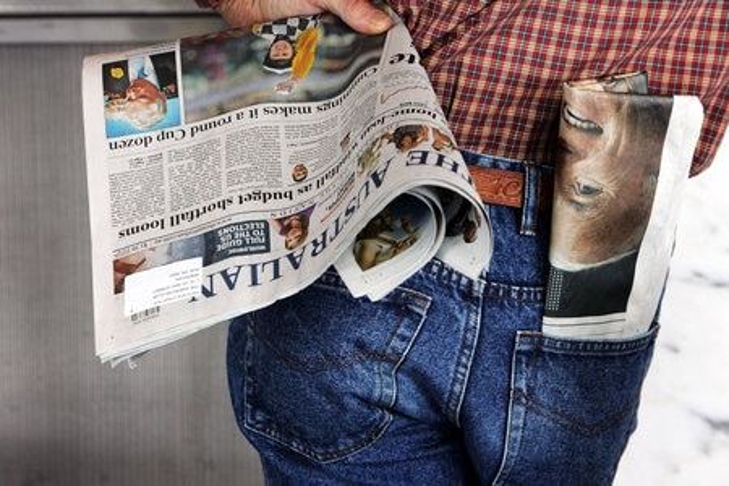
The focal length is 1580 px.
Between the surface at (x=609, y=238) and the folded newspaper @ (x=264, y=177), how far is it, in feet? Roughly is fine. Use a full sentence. The actual distance between the folded newspaper @ (x=264, y=177) and the surface at (x=609, y=238) is close to 1 foot.
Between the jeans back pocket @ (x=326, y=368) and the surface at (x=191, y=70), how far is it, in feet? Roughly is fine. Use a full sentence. The actual distance between the surface at (x=191, y=70) and the jeans back pocket @ (x=326, y=368) is close to 1 foot.
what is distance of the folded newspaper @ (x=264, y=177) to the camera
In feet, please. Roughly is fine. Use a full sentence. The distance between the camera and the folded newspaper @ (x=264, y=177) comes out to 5 feet.
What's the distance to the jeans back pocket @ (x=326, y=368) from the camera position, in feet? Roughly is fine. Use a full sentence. The depth at the jeans back pocket @ (x=326, y=368) is 5 feet.
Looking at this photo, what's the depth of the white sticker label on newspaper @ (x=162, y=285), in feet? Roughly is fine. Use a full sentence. The depth of the white sticker label on newspaper @ (x=162, y=285) is 5 feet.
